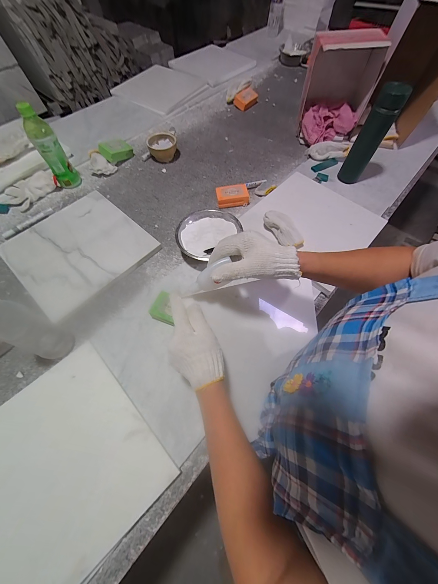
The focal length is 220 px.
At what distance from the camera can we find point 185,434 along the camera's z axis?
398 mm

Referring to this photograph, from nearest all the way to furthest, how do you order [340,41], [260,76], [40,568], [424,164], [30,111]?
[40,568], [30,111], [340,41], [424,164], [260,76]

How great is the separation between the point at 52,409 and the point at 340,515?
0.47 m

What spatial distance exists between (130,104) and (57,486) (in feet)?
3.96

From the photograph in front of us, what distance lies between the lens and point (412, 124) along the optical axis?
0.74m

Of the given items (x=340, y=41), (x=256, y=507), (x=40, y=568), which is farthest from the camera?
(x=340, y=41)

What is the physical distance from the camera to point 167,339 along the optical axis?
18.67 inches

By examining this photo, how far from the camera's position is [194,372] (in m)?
0.32

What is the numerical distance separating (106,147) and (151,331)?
0.63 m

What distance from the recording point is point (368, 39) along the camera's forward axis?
0.58 m

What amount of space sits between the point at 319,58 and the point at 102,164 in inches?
27.63

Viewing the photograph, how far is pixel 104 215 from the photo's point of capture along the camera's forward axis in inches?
24.40

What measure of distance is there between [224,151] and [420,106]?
63.5cm

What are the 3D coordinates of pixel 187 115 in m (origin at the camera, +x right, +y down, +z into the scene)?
(-0.124, -0.705, 0.882)

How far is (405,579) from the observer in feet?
0.34

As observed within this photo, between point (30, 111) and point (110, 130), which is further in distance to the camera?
point (110, 130)

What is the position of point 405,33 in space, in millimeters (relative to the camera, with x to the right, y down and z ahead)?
(479, -662, 565)

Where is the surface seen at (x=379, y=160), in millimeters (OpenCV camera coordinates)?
(541, -440, 740)

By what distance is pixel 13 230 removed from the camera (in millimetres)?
601

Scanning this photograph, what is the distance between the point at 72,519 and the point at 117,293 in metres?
0.39

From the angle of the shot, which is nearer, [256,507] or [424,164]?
[256,507]

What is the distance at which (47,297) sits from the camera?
1.621ft

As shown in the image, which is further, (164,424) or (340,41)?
(340,41)
